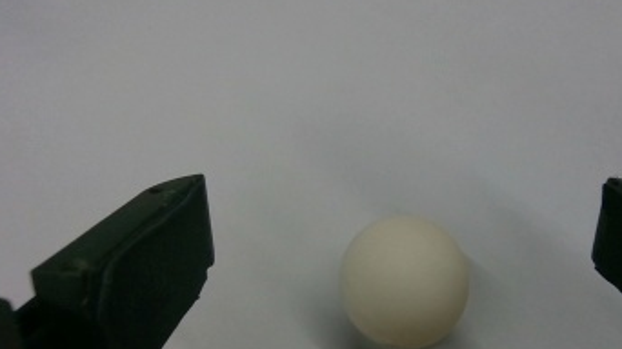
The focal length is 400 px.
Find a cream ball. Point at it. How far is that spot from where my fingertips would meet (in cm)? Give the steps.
Where the fingertips would meet: at (399, 188), depth ≈ 11.2 cm
Cream ball: at (404, 280), depth ≈ 11.1 cm
Forward = object depth - fingertip depth = 11.1 - 11.2 = -0.1 cm
Right of the fingertips ≈ 0.1 cm
Down from the fingertips ≈ 2.6 cm
Straight-line distance = √(forward² + right² + down²) = √((-0.1)² + 0.1² + 2.6²) = 2.6 cm
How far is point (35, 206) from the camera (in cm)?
15.5
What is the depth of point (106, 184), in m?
0.161
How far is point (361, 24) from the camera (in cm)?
22.2
